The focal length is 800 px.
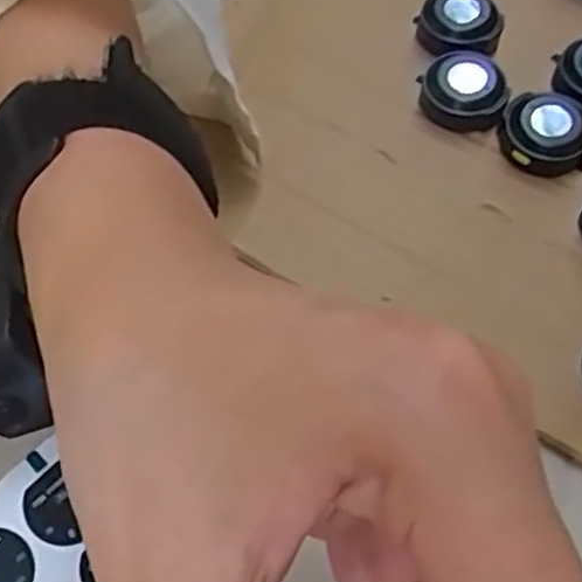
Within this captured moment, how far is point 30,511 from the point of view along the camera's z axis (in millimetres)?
231

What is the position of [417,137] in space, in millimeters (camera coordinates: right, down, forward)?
(46, -56, 296)

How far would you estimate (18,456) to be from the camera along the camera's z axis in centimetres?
23.6

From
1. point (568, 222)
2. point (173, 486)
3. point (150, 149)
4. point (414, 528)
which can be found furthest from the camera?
point (568, 222)

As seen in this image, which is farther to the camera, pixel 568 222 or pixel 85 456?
pixel 568 222

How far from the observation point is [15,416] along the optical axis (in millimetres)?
214

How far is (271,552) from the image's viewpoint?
0.122 meters

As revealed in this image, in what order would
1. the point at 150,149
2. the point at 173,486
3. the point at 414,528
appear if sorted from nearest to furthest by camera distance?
the point at 414,528
the point at 173,486
the point at 150,149

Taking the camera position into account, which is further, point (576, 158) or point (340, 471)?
point (576, 158)

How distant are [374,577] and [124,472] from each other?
0.046m

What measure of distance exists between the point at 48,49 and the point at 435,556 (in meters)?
0.187

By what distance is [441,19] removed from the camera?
31.1cm

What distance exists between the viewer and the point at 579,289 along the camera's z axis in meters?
0.265

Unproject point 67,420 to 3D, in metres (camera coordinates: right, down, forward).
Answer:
(-0.041, 0.023, 0.144)

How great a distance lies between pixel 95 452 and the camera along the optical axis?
13.6 cm

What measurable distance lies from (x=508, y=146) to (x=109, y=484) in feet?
0.671

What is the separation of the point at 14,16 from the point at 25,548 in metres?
0.153

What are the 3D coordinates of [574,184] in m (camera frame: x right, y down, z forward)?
(0.099, -0.037, 0.285)

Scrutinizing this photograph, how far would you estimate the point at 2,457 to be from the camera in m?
0.237

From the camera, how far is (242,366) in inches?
4.88

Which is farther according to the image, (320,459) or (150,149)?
(150,149)

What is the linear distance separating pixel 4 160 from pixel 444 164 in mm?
162
